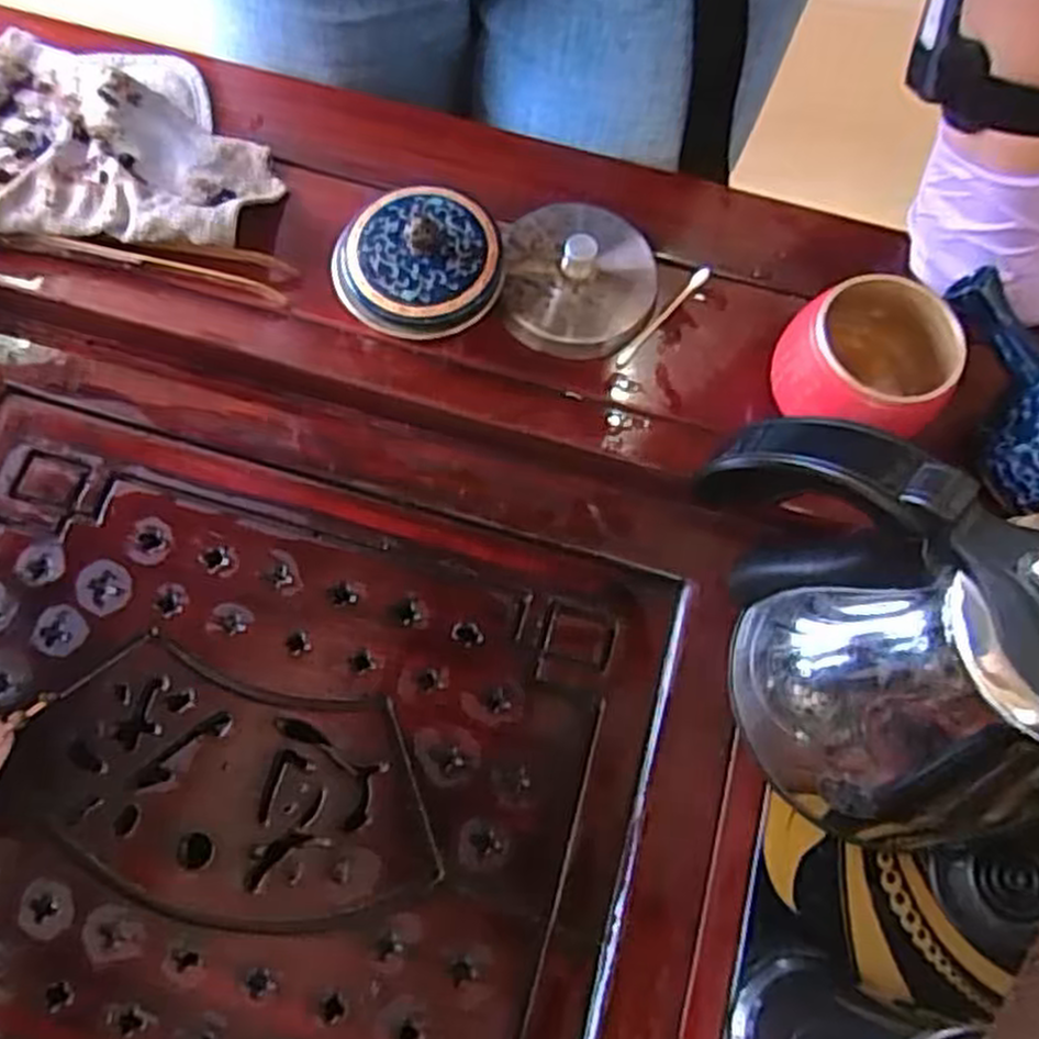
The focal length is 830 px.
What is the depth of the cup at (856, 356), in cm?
38.1
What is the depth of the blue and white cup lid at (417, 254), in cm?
39.0
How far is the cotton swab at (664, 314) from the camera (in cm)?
41.7
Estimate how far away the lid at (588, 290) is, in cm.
41.4
